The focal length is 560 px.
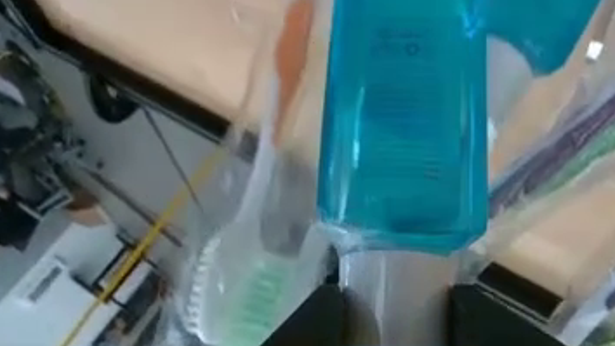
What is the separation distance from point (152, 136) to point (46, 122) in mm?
1435

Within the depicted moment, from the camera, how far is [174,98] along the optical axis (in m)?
0.53

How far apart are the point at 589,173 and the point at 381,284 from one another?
77 mm

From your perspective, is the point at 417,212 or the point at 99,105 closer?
the point at 417,212

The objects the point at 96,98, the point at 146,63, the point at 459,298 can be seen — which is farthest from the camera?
the point at 96,98

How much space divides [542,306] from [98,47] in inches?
17.92

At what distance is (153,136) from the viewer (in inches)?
139.86

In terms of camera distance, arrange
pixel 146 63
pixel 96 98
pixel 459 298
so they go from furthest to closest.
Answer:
pixel 96 98
pixel 146 63
pixel 459 298

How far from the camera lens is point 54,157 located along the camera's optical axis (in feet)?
16.22

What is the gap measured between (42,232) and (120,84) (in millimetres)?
5401

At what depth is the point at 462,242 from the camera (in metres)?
0.10

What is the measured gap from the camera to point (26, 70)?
411.3cm

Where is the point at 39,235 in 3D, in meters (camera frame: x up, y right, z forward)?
(-0.588, -2.479, 5.353)

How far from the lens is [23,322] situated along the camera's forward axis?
5124mm

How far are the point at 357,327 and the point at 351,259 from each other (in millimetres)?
12

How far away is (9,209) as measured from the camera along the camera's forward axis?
474.3 cm

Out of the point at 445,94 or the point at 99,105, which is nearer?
the point at 445,94

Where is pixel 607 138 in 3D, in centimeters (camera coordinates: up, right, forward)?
(0.9, 7.5, 13.6)

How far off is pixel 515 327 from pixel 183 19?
0.38 m

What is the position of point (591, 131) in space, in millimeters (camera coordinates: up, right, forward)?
(10, 71, 136)

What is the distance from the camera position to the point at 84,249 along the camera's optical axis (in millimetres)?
5640

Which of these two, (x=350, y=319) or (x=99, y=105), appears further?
(x=99, y=105)

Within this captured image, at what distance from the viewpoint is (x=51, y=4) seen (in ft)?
1.77
